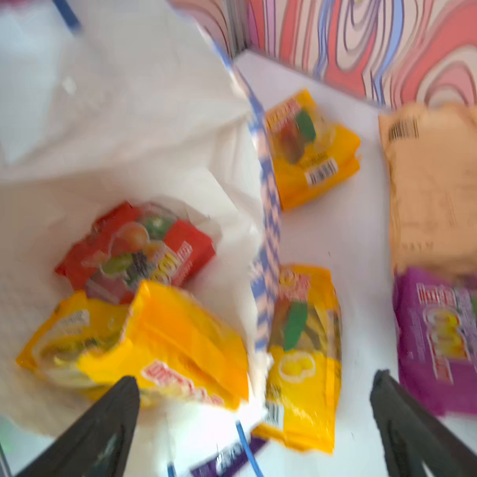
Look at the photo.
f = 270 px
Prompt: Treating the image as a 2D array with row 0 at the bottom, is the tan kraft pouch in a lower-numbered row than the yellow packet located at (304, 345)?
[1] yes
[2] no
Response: [2]

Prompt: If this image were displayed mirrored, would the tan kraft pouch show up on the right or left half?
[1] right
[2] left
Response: [2]

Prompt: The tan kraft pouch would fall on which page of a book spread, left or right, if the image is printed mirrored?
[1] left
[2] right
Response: [1]

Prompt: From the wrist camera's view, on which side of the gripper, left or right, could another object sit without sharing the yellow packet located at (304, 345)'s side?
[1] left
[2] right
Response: [1]

